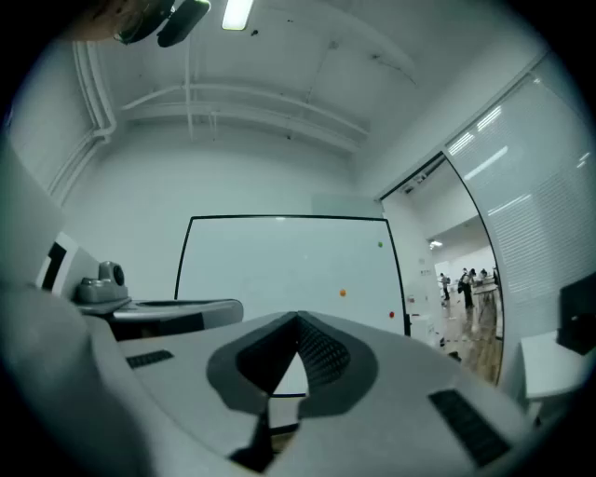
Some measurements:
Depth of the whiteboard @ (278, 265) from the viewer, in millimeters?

638 millimeters

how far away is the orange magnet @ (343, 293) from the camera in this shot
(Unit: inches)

24.1 inches

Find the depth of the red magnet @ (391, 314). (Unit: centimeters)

58.6 centimeters

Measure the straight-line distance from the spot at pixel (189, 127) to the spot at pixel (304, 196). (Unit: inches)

62.4 inches

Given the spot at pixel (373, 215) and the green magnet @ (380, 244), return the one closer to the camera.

The green magnet @ (380, 244)

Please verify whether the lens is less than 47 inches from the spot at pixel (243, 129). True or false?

False

